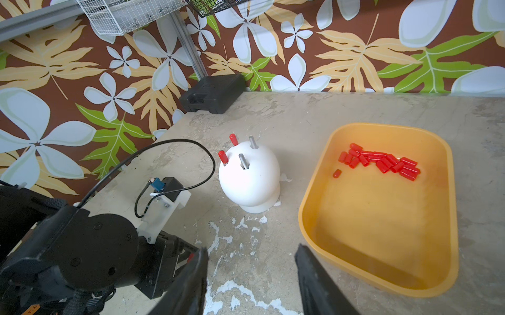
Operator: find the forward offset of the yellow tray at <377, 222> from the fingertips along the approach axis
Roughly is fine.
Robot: Roughly 0.14 metres
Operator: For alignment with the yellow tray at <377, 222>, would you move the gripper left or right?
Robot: Right
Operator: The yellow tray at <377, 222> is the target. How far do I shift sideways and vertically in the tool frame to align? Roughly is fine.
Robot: 0.20 metres right, 0.12 metres down
